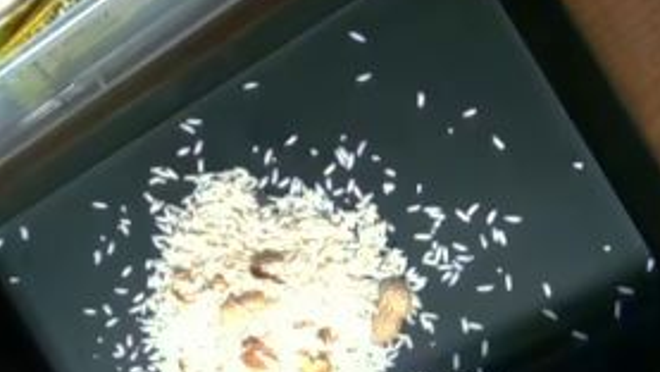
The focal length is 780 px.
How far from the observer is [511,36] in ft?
1.054

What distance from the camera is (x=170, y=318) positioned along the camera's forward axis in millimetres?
339

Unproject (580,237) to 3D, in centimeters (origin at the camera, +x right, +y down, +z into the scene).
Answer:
(9.6, 2.0, 32.9)

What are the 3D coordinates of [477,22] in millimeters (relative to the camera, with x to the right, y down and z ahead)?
(56, -64, 321)

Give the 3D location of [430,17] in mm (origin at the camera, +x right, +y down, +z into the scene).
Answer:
(38, -67, 322)

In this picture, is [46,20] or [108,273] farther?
[108,273]

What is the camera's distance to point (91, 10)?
0.234m

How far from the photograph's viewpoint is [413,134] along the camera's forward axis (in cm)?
32.7

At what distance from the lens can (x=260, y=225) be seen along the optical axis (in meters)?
0.332

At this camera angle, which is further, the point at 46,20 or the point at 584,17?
the point at 584,17

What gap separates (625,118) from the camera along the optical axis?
30.9 cm

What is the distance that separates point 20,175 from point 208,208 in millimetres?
89

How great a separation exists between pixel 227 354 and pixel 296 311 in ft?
0.122

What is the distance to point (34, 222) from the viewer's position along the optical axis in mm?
338

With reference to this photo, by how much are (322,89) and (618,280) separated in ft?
0.455

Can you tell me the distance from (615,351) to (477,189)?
0.272 ft

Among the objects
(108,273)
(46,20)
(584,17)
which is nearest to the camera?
(46,20)

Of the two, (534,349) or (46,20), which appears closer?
(46,20)

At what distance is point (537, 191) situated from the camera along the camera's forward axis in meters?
0.327

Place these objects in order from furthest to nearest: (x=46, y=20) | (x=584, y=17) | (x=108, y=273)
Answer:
(x=108, y=273)
(x=584, y=17)
(x=46, y=20)

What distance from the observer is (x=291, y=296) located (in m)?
0.335

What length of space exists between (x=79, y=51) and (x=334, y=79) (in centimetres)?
10.5

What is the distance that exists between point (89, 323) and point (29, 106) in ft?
0.336
